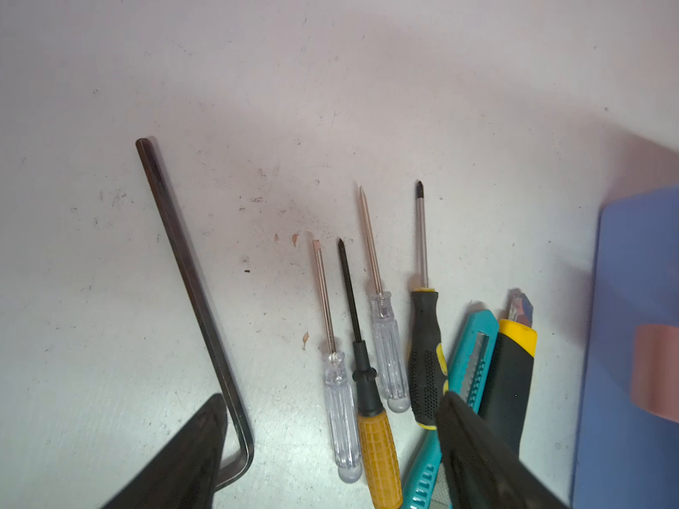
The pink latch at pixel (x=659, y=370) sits 170mm from the camera.
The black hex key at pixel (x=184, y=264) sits 172mm from the camera.
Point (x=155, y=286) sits 172mm from the camera.
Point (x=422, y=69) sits 226mm from the camera.
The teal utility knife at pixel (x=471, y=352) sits 209mm from the camera.
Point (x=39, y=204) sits 161mm from the camera.
